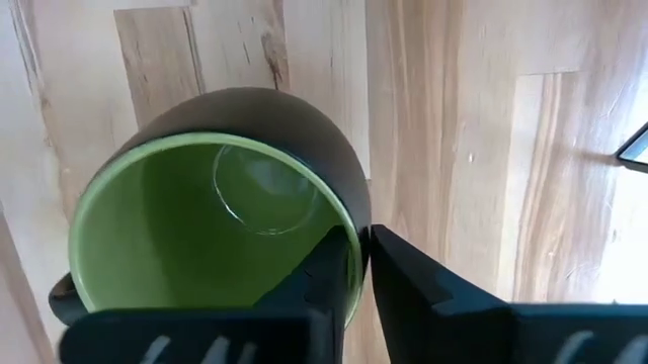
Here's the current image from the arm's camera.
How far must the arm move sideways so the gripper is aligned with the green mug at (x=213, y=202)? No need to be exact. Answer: 7 centimetres left, approximately.
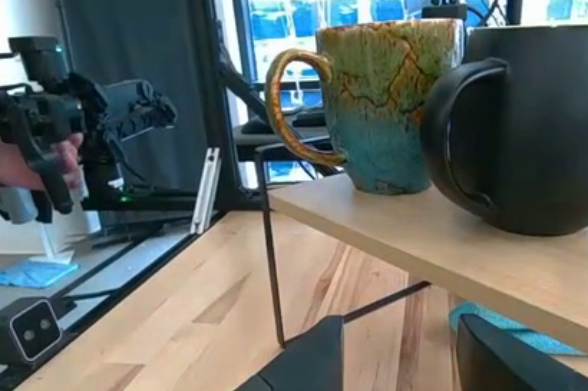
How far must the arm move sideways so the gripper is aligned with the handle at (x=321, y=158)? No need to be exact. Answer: 4 centimetres left, approximately.
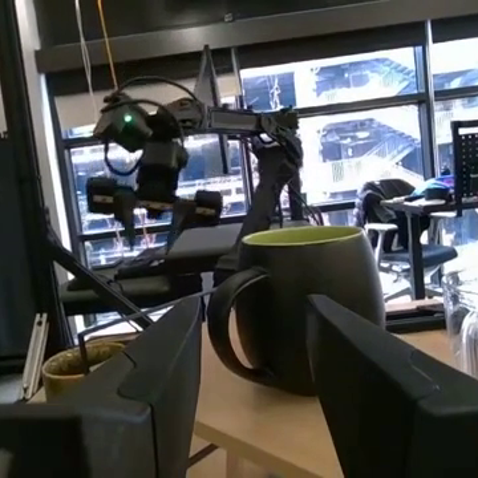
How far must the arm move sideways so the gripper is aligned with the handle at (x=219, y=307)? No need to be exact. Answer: 1 centimetre left, approximately.
